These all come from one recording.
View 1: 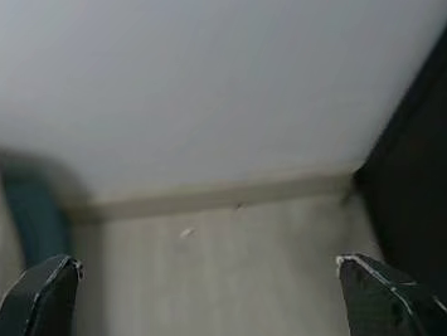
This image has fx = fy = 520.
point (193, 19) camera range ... 518 millimeters
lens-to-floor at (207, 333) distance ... 796 millimeters
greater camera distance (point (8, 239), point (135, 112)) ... point (135, 112)
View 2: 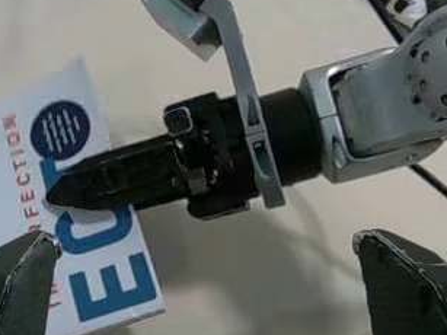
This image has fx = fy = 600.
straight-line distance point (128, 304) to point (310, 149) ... 117 millimeters
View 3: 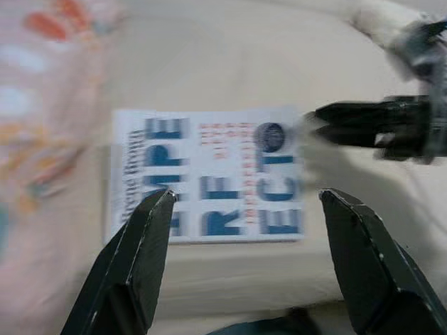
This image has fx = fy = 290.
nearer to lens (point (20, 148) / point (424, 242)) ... point (20, 148)
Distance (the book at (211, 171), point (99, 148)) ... 148 millimeters
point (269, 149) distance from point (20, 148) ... 239 millimeters
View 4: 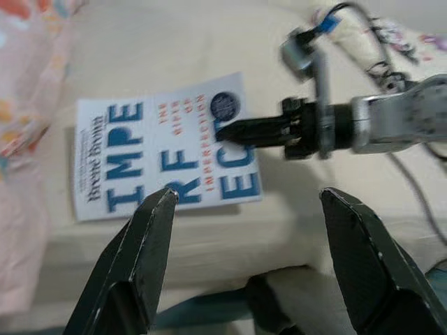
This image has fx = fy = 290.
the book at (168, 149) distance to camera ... 320 millimeters
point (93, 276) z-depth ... 69 millimeters
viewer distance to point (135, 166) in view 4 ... 313 millimeters
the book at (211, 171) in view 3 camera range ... 316 millimeters
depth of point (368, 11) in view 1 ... 561 millimeters
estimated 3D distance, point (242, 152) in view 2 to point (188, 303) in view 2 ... 97 millimeters
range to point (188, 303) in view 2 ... 332 millimeters
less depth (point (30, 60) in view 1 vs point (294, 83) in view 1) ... point (30, 60) in view 1
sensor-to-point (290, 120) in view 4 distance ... 292 millimeters
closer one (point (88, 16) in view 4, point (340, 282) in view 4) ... point (340, 282) in view 4
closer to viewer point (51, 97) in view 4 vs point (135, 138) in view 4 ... point (135, 138) in view 4
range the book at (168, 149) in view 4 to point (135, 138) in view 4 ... 39 millimeters
